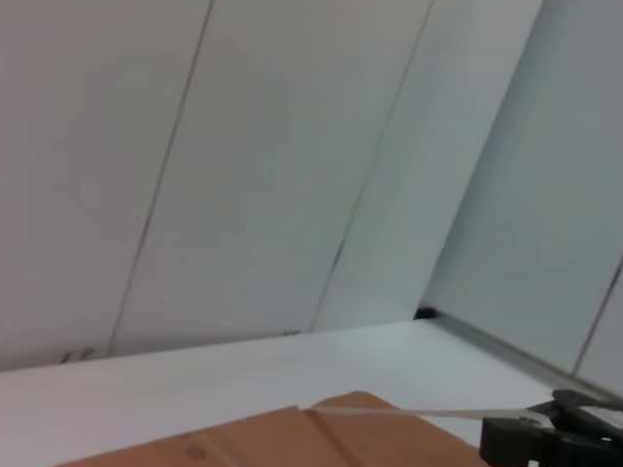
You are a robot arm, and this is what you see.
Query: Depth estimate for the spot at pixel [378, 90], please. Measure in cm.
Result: 101.3 cm
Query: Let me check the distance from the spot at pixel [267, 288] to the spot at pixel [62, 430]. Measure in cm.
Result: 42.9 cm
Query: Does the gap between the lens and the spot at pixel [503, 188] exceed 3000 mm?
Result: no
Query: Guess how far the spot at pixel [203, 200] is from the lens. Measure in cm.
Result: 85.3 cm
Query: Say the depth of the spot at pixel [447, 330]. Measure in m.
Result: 1.447 m
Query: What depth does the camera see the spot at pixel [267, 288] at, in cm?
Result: 102.4 cm
